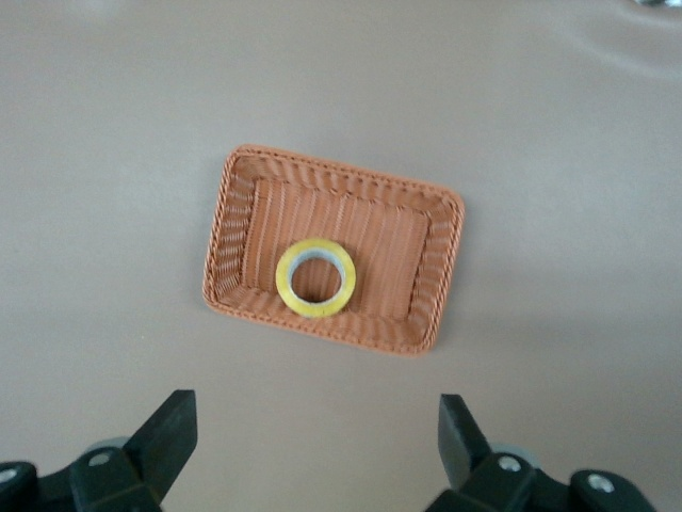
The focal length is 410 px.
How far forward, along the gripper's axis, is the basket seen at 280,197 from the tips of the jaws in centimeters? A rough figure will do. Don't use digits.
forty-two centimetres
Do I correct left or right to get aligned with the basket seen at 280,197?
left
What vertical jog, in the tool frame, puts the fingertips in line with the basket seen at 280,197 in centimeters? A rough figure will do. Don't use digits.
up by eleven centimetres
